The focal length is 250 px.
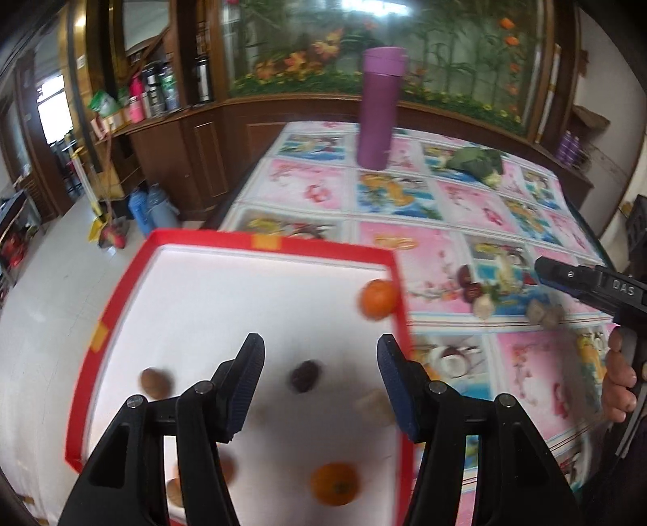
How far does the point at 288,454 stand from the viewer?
138 mm

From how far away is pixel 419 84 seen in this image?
943 millimetres

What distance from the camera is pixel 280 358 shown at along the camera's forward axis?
185 millimetres

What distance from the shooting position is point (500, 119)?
93.4 cm

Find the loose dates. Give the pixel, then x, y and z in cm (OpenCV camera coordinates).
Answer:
[469,283], at (15.8, 1.1, 23.3)

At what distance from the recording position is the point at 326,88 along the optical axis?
1011mm

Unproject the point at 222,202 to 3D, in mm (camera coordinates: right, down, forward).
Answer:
(-143, -104, 333)

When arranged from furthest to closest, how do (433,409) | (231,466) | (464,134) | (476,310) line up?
(464,134)
(476,310)
(231,466)
(433,409)

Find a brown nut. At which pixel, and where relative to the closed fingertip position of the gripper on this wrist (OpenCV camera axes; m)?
(156,382), offset (-0.119, 0.044, 0.009)

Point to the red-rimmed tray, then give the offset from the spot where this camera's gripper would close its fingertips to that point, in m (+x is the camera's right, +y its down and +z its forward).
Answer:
(282, 244), offset (-0.036, -0.063, 0.108)

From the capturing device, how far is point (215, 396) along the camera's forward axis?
73 millimetres

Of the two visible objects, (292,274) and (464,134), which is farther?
(464,134)

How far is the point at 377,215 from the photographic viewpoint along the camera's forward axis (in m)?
0.317

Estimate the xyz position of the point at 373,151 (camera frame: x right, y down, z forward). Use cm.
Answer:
(9.0, -20.8, 38.2)

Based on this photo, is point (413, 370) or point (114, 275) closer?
point (413, 370)

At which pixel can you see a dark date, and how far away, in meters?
[305, 376], 0.162 meters

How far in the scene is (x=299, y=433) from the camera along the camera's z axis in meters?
0.149

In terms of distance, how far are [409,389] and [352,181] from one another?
1.158ft

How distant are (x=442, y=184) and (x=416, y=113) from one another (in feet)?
3.018

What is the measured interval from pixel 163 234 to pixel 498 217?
1.600 ft

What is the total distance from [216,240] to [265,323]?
10.4 cm
